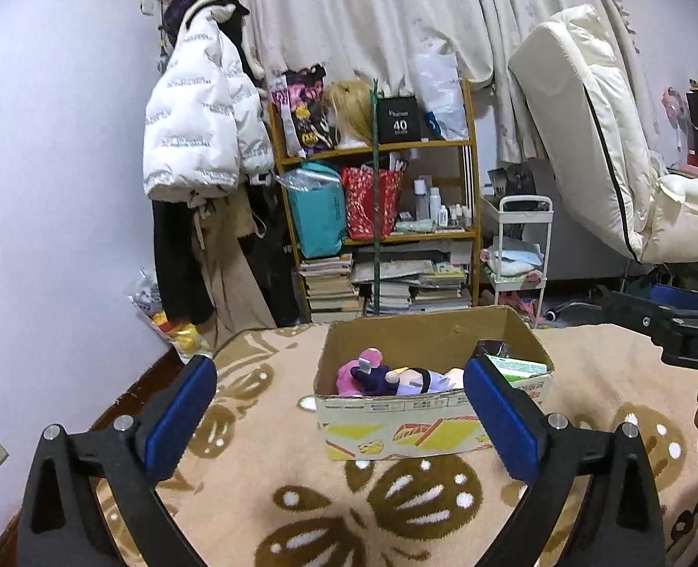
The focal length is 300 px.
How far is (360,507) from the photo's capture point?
0.811 ft

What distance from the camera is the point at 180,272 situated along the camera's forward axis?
0.919 m

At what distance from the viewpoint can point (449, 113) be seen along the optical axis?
2.808 feet

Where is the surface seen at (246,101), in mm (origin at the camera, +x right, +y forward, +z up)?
(-329, 796, 583)

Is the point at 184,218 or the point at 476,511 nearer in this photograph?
the point at 476,511

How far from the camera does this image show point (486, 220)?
1.039m

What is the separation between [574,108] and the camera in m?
0.553

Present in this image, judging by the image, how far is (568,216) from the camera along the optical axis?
43.72 inches

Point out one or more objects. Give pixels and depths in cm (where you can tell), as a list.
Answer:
- white puffer jacket (194,139): 65.8 cm
- wooden shelf (414,238): 104.2 cm
- upended mattress (598,139)
- open cardboard box (394,422): 26.5 cm
- green packet (515,368): 26.2 cm
- white trolley (520,251): 93.4 cm

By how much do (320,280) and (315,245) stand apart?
0.467 feet

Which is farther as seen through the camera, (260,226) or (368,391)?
(260,226)

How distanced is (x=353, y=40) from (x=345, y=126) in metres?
0.435

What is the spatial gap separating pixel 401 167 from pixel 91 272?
1181mm

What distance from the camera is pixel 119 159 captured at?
846 millimetres

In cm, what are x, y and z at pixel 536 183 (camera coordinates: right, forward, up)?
(83.4, 108.6, 43.0)

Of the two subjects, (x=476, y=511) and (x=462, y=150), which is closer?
(x=476, y=511)

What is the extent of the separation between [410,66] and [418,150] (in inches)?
15.53

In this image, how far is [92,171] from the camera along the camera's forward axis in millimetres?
735
